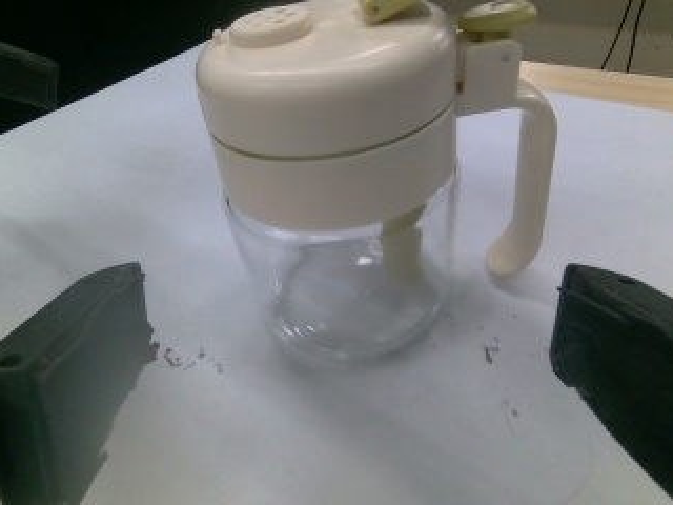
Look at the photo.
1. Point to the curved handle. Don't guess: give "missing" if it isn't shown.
(526,175)
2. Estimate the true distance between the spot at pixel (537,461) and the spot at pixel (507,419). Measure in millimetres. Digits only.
15
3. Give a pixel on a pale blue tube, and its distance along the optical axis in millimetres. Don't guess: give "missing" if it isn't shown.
missing
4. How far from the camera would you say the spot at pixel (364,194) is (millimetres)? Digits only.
125
